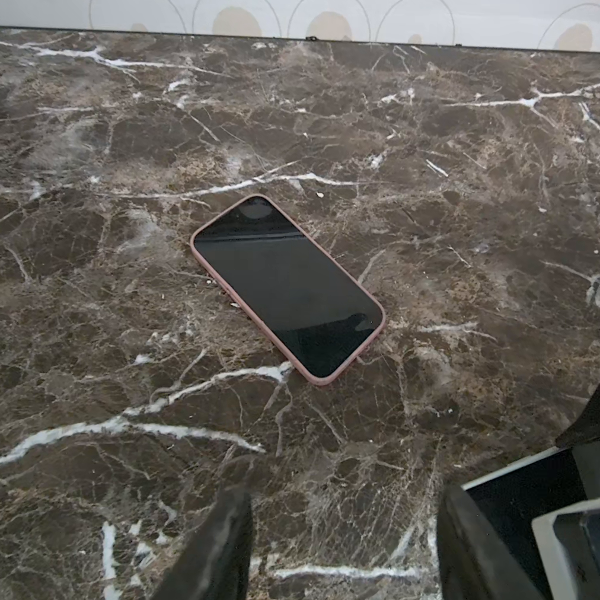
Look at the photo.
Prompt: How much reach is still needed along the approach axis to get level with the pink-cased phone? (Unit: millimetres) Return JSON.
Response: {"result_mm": 149}

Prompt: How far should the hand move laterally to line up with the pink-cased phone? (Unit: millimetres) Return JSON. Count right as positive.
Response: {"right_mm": -14}

